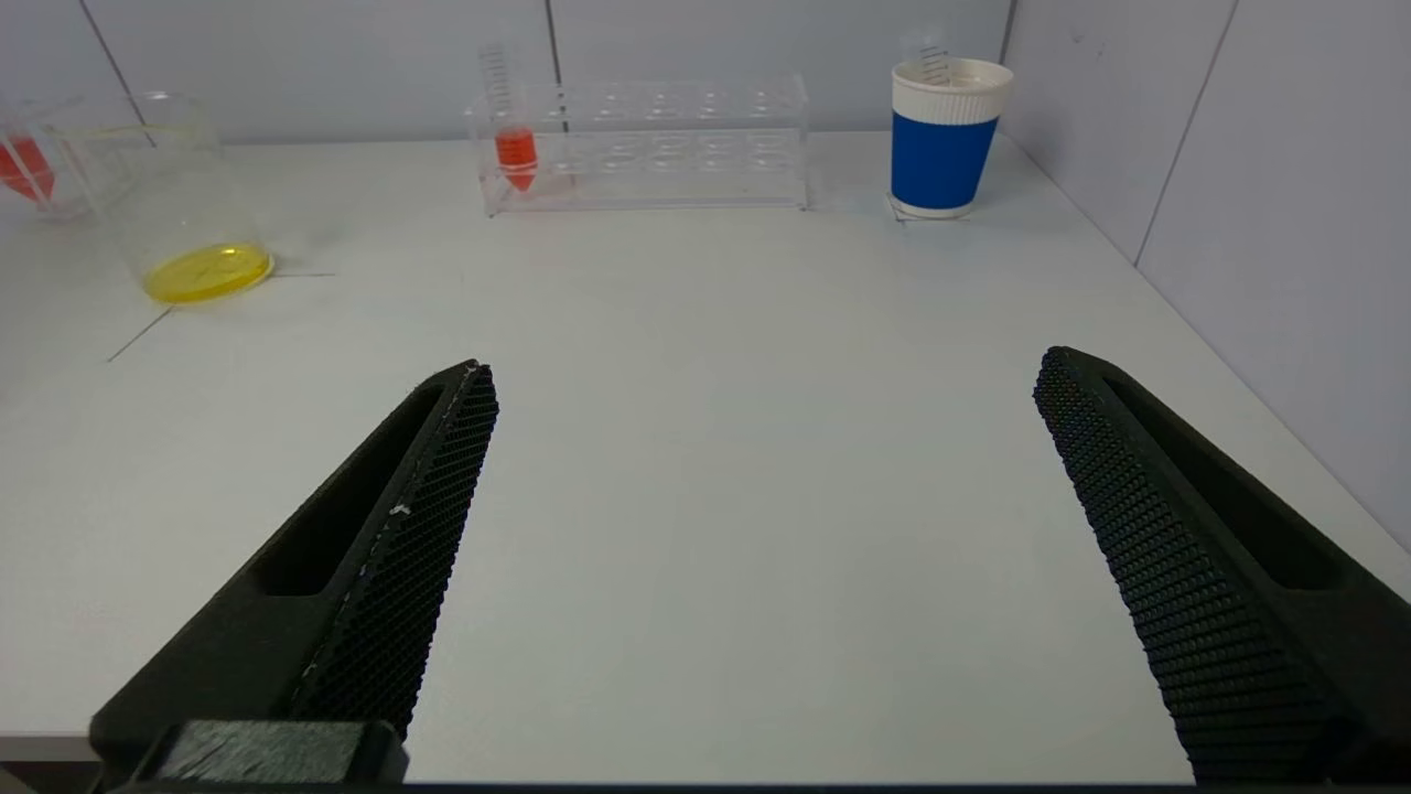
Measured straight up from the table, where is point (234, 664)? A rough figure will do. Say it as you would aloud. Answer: sixteen centimetres
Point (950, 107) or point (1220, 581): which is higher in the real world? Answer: point (1220, 581)
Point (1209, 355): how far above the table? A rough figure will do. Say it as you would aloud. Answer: zero centimetres
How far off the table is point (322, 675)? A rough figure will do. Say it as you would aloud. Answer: sixteen centimetres
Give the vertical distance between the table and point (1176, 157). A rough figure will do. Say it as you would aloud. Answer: seven centimetres
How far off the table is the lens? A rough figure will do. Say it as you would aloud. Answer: twenty-two centimetres
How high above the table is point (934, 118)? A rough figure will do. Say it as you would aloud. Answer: seven centimetres
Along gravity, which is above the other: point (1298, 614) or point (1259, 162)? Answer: point (1298, 614)
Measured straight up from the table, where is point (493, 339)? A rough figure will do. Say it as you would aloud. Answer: zero centimetres
